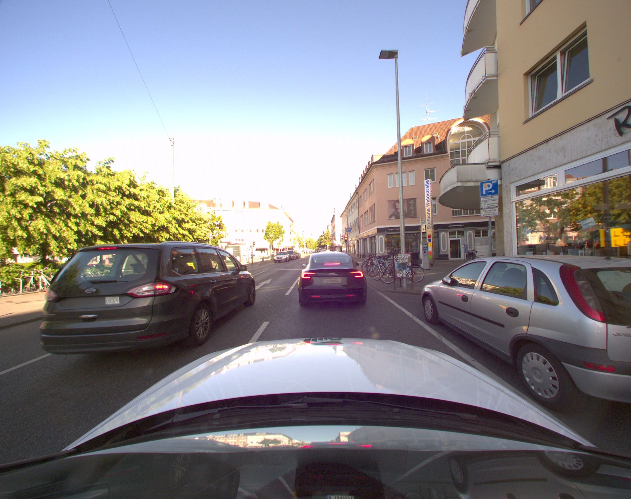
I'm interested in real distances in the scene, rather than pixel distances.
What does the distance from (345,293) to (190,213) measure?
1908 cm

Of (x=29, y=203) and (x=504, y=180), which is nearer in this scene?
(x=504, y=180)

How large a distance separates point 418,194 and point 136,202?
2490 cm

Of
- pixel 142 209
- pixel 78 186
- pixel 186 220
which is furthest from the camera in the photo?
pixel 186 220

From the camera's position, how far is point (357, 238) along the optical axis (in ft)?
138

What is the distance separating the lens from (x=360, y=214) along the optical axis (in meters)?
38.4

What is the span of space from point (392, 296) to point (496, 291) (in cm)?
457

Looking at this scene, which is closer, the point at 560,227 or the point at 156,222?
the point at 560,227

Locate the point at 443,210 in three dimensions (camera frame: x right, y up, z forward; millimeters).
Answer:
(13074, 3923, 24876)

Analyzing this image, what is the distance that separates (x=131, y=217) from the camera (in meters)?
14.3

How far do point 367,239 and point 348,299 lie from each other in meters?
27.6

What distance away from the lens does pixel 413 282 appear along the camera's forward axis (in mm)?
9927

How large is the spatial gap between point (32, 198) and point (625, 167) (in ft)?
62.4

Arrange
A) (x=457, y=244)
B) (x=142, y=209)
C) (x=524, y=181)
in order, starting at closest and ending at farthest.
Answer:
(x=524, y=181) < (x=142, y=209) < (x=457, y=244)

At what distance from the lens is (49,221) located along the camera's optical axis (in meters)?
10.7

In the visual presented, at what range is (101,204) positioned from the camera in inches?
484

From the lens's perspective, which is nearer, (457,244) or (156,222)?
(156,222)

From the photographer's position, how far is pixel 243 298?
6.02 m

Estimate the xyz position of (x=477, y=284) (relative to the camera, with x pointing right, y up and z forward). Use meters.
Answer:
(2.24, -0.51, 3.35)

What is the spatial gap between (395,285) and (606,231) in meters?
5.51

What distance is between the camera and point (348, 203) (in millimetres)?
49045

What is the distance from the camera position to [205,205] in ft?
249

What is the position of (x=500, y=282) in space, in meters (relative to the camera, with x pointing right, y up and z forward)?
(2.37, -0.45, 3.09)
